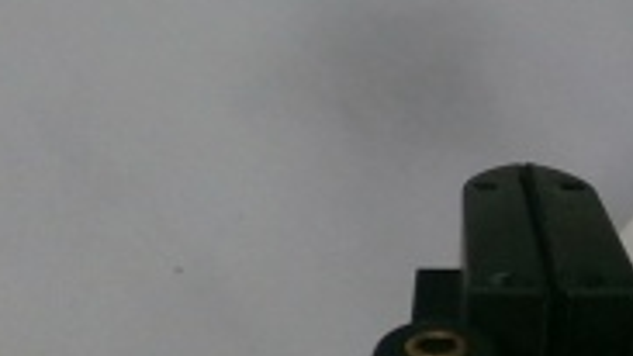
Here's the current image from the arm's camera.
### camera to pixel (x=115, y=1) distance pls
It's about 25.7 cm away.

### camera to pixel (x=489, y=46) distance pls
It's about 23.0 cm away.

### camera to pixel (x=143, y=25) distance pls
It's about 25.1 cm away.

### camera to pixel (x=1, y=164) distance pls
It's about 23.8 cm away.

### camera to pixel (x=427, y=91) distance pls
It's about 22.7 cm away.

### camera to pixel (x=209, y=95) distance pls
It's about 23.7 cm away.

